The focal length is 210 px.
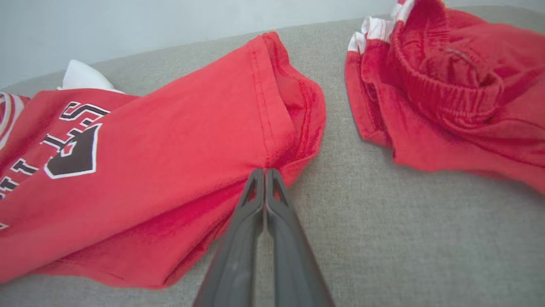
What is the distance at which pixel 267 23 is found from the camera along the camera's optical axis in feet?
1.368

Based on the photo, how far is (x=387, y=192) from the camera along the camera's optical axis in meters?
0.128

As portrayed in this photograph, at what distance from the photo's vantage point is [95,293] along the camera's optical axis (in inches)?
5.04

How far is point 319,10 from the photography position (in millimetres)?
391

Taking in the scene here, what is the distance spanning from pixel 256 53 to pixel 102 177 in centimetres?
13.7

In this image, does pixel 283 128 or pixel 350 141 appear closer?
pixel 283 128

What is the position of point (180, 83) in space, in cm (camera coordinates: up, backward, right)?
(5.4, -16.2, -7.1)

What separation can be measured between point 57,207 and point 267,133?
153 millimetres

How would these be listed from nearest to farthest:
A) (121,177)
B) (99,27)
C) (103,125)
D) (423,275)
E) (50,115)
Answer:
1. (423,275)
2. (121,177)
3. (103,125)
4. (50,115)
5. (99,27)

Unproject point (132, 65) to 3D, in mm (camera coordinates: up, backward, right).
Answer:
(126, -294, -201)

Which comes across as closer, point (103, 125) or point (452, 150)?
point (452, 150)

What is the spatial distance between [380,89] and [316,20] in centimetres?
33.2

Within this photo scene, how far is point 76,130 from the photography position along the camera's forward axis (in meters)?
0.175

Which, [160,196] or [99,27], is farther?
[99,27]

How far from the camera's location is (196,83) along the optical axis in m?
0.159

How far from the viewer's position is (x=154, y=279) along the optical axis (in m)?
0.116

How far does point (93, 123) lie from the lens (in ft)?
0.547

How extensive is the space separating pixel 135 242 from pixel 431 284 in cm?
16.6

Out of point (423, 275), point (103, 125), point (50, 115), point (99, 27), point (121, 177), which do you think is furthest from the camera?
point (99, 27)

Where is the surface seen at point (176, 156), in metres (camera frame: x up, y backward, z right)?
(-0.003, -0.135, -0.062)

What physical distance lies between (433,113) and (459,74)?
2.5 cm

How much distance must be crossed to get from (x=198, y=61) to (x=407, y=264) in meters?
0.285

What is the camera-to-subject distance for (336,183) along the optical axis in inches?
5.36
